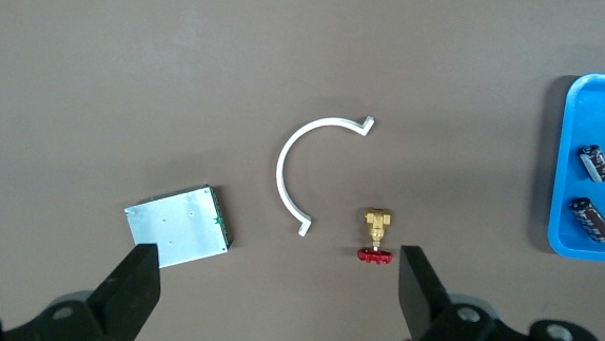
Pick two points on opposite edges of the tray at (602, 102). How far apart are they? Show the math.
Physical size ≈ 26.1 cm
Opposite edges: (593, 74), (593, 259)
Size in pixels = 259 - 74 = 185 px
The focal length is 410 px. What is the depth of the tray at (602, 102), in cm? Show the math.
Distance from the camera = focal length · physical size / size in pixels = 410 · 26.1 / 185 = 57.8 cm
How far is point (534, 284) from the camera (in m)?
0.610
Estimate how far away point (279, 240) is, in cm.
61.7
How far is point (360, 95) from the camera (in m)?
0.597
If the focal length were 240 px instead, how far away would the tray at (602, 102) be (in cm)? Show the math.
Distance from the camera = focal length · physical size / size in pixels = 240 · 26.1 / 185 = 33.9 cm
